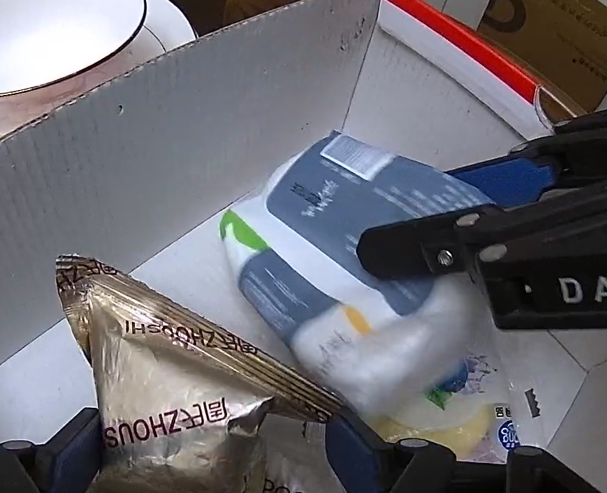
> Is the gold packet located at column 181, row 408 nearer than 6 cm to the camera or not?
Nope
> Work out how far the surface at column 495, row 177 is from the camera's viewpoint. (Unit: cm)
18.7
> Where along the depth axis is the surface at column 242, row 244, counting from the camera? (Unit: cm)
20.9
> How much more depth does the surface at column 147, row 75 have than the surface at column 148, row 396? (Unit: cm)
2.6
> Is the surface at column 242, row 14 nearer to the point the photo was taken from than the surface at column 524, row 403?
Nope
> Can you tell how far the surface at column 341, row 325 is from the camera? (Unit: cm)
17.1
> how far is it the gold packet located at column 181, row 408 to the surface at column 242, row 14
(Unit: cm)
35.5
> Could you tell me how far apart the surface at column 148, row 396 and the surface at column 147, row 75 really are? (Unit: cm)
10.2
